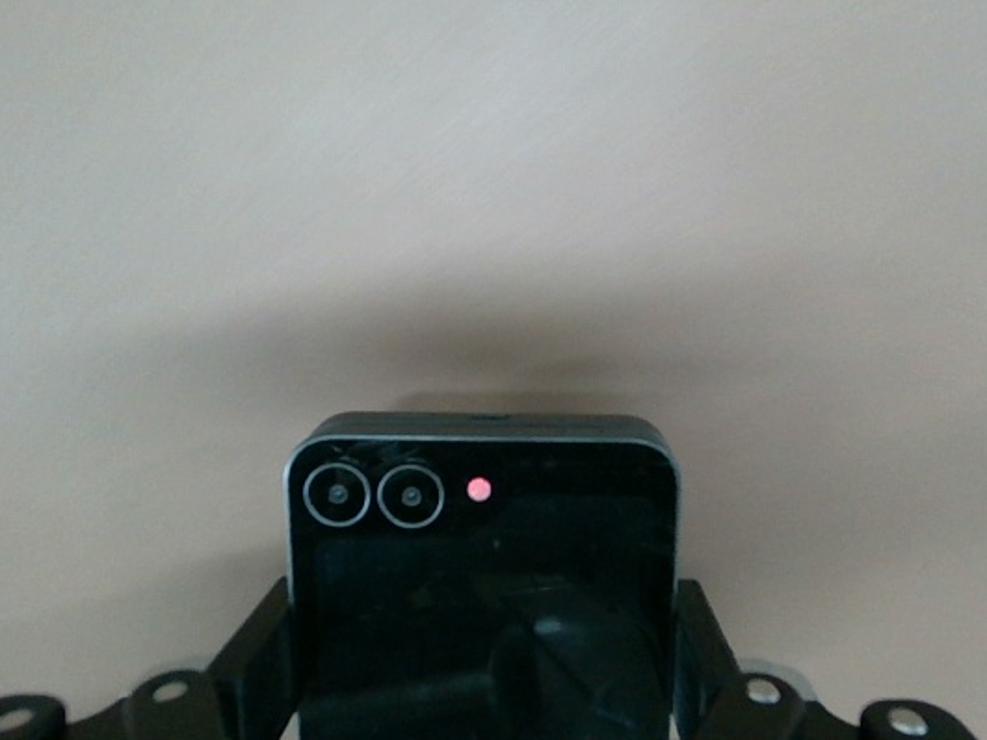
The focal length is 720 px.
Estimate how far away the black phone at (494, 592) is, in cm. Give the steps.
Real size ≈ 7.0 cm
Edge pixels: (292, 592), (673, 592)
Apparent size = 673 - 292 = 381 px
Depth = focal length · real size / apparent size = 720 · 7.0 / 381 = 13.2 cm
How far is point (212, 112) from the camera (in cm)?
16.6
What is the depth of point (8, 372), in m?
0.171
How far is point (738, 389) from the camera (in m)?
0.184
